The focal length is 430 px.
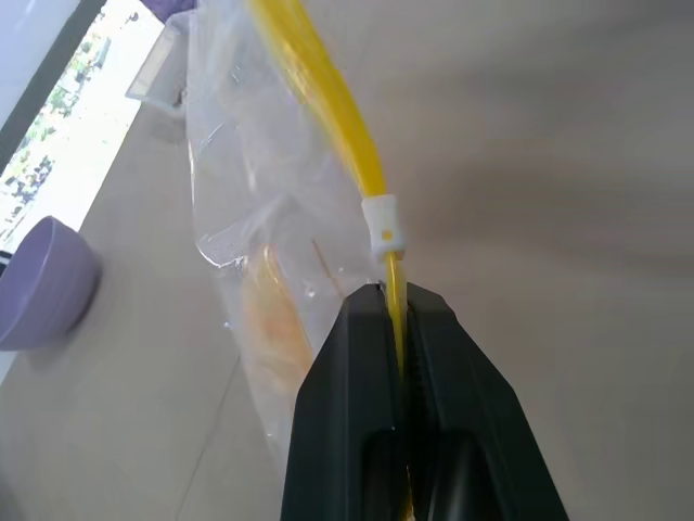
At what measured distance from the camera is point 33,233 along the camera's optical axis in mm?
417

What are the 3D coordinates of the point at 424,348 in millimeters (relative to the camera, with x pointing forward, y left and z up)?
(69, -13, -14)

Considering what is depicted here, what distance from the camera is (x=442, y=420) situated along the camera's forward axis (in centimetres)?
6.0

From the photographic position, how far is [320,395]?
0.211 feet

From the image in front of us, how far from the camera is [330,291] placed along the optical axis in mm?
140

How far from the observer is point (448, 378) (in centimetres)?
6.5

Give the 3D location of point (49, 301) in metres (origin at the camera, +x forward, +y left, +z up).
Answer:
(0.363, 0.255, -0.034)

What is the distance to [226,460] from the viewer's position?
203 millimetres

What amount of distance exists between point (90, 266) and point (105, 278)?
0.065ft

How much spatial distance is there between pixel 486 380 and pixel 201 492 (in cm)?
19.8

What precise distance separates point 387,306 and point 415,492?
0.03 m

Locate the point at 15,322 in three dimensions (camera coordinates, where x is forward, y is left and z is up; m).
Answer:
(0.358, 0.281, -0.052)

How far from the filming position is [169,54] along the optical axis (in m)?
0.38

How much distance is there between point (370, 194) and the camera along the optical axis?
0.09 meters

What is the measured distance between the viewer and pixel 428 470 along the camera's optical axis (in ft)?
0.21
